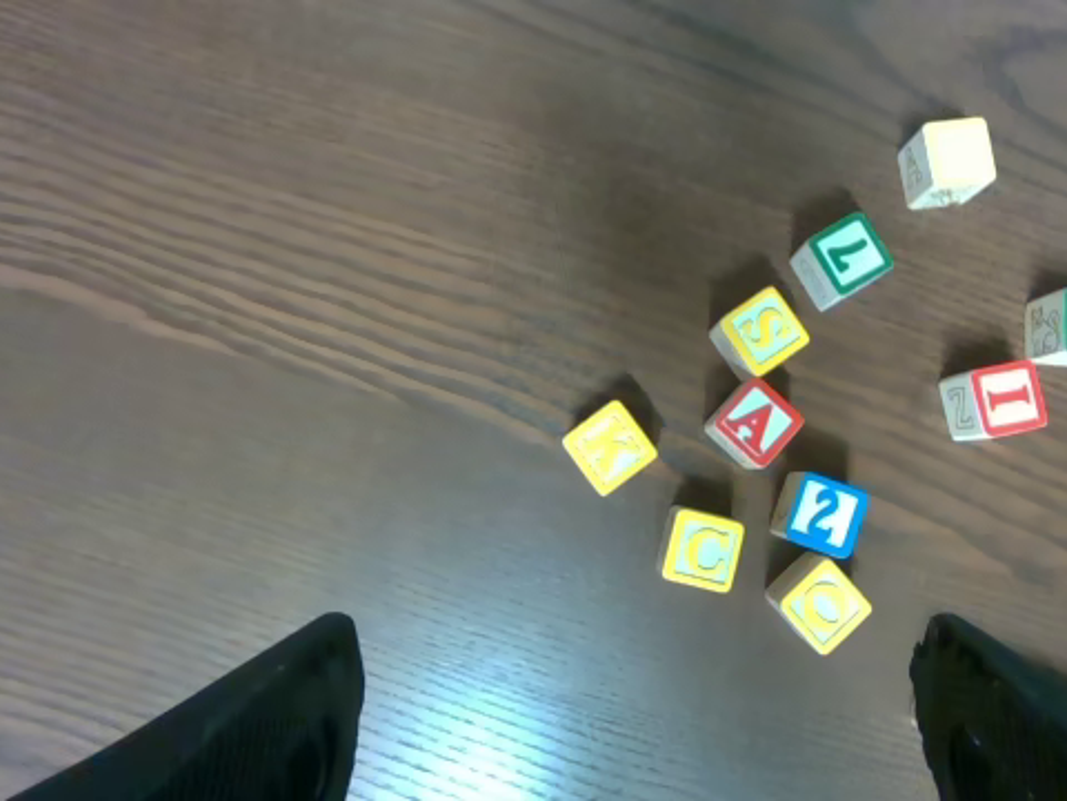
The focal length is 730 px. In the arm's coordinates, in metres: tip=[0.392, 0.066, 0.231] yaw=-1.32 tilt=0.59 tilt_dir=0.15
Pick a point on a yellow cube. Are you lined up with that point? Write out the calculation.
Yellow cube: at (610, 446)
Spot straight below the gripper: (592, 541)
Gap right in the image ~ 0.007 m
Gap up in the image ~ 0.042 m
Image right, in the arm's axes = (cos(yaw), sin(yaw)) = (cos(-1.32), sin(-1.32)) = (0.248, -0.969)
Image up, in the arm's axes = (-sin(yaw), cos(yaw)) = (0.969, 0.248)
Move = gap right * image right + gap up * image up = 0.007 * (0.248, -0.969) + 0.042 * (0.969, 0.248) = (0.042, 0.004) m
Goal = tip + move = (0.392, 0.066) + (0.042, 0.004) = (0.434, 0.070) m
Distance to move = sqrt(0.042**2 + 0.004**2) = 0.042 m
Lined up (within 0.02 m)? 0.042 >= 0.02, so no
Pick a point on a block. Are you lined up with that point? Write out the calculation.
Block: at (816, 599)
Spot straight below the gripper: (592, 541)
Gap right in the image ~ 0.095 m
Gap up in the image ~ -0.021 m
Image right, in the arm's axes = (cos(yaw), sin(yaw)) = (cos(-1.32), sin(-1.32)) = (0.248, -0.969)
Image up, in the arm's axes = (-sin(yaw), cos(yaw)) = (0.969, 0.248)
Move = gap right * image right + gap up * image up = 0.095 * (0.248, -0.969) + (-0.021) * (0.969, 0.248) = (0.003, -0.097) m
Goal = tip + move = (0.392, 0.066) + (0.003, -0.097) = (0.395, -0.031) m
Distance to move = sqrt(0.003**2 + (-0.097)**2) = 0.097 m
Lined up (within 0.02 m)? 0.097 >= 0.02, so no
